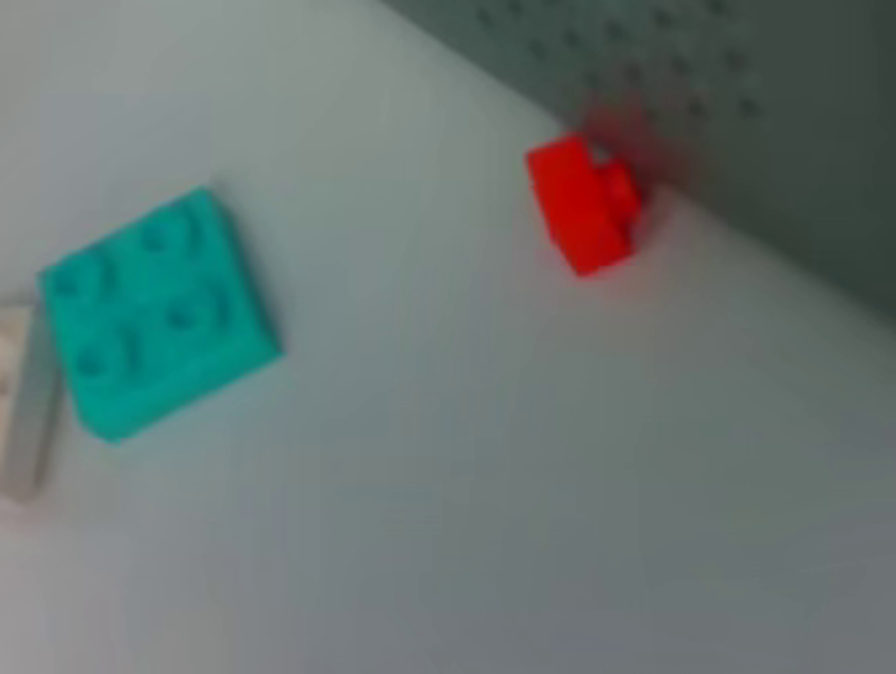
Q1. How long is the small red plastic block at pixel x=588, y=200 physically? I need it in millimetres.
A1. About 20 millimetres, I think.

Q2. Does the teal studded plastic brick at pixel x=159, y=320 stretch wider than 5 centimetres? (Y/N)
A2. N

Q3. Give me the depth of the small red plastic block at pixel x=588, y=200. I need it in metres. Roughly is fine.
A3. 0.24 metres from the camera.

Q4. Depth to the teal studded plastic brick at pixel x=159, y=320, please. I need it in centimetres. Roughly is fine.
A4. Roughly 26 centimetres from the viewpoint.

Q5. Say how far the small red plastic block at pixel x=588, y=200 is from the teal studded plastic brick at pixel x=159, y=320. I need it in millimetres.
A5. Around 73 millimetres, point to point.

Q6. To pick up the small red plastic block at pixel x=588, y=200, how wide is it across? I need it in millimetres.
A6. That'd be about 14 millimetres.

